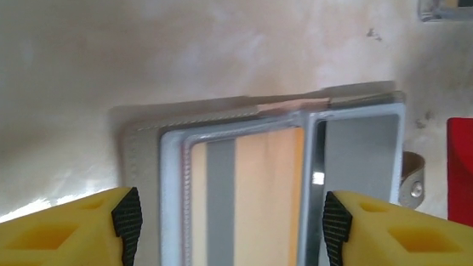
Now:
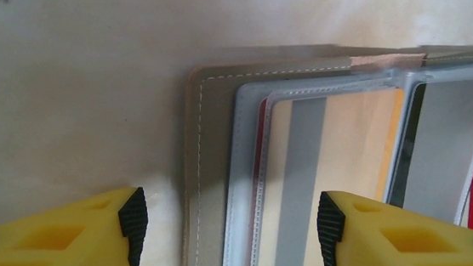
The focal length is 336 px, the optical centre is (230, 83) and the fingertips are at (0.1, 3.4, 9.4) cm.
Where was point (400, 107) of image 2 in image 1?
[303, 142]
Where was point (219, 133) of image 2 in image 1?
[149, 171]
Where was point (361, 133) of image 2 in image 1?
[270, 165]
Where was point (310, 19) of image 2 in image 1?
[223, 78]
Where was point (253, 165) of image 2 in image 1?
[179, 196]
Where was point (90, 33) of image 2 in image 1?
[46, 102]
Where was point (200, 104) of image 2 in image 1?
[133, 150]
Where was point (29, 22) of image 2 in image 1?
[1, 97]
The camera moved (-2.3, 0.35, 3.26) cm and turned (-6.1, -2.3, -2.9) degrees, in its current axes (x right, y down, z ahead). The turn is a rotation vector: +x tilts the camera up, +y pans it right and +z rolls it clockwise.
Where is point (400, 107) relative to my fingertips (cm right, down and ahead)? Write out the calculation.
In image 1: (303, 142)
Lens distortion: small
Corrected for the turn = (303, 142) rotated by (6.1, 2.3, 2.9) degrees = (314, 110)
Disparity in x = 314 − 400 = -86 px
Pixels from centre = 314 − 230 = 84 px
Depth = (focal length × move right − pixels from centre × move ahead) ÷ disparity = (336 × (-2.3) − 84 × 3.26) ÷ (-86) = (-772.8 − 273.84) ÷ (-86) = -1046.64 ÷ (-86) = 12.2 cm
Right of the camera = (x − centre x) × depth ÷ focal length = (400 − 230) × 12.2 ÷ 336 = 6.2 cm
Down from the camera = (y − centre y) × depth ÷ focal length = (107 − 83) × 12.2 ÷ 336 = 0.9 cm
Offset = (right, down, depth) − fingertips = (6.2, 0.9, 12.2) − (0.1, 3.4, 9.4) = (6.1, -2.5, 2.8) cm
Would closing now pinch that exact spot? no
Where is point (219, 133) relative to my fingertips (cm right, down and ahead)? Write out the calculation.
In image 1: (149, 171)
Lens distortion: small
Corrected for the turn = (149, 171) rotated by (6.1, 2.3, 2.9) degrees = (161, 129)
Disparity in x = 161 − 219 = -58 px
Pixels from centre = 161 − 230 = -69 px
Depth = (focal length × move right − pixels from centre × move ahead) ÷ disparity = (336 × (-2.3) − (-69) × 3.26) ÷ (-58) = (-772.8 − (-224.94)) ÷ (-58) = -547.86 ÷ (-58) = 9.4 cm
Right of the camera = (x − centre x) × depth ÷ focal length = (219 − 230) × 9.4 ÷ 336 = -0.3 cm
Down from the camera = (y − centre y) × depth ÷ focal length = (133 − 83) × 9.4 ÷ 336 = 1.4 cm
Offset = (right, down, depth) − fingertips = (-0.3, 1.4, 9.4) − (0.1, 3.4, 9.4) = (-0.4, -2.0, 0.0) cm
Would closing now pinch that exact spot? maybe
